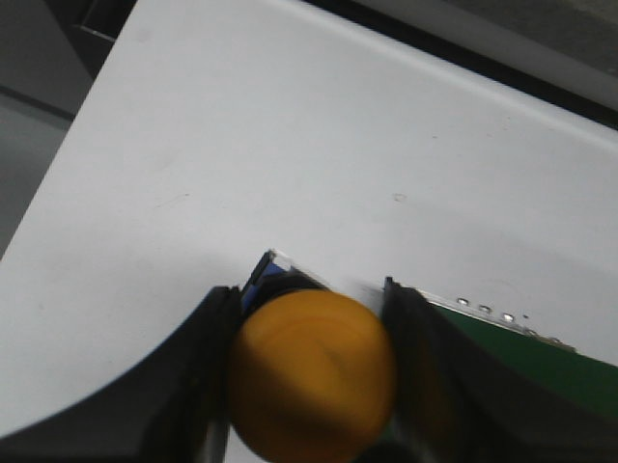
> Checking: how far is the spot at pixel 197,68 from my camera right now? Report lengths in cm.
34.2
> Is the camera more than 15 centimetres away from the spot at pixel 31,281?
Yep.
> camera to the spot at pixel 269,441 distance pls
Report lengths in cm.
9.9
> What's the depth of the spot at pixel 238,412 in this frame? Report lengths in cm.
10.3
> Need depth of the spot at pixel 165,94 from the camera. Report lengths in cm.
33.5
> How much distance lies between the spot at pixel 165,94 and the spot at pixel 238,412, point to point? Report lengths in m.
0.277
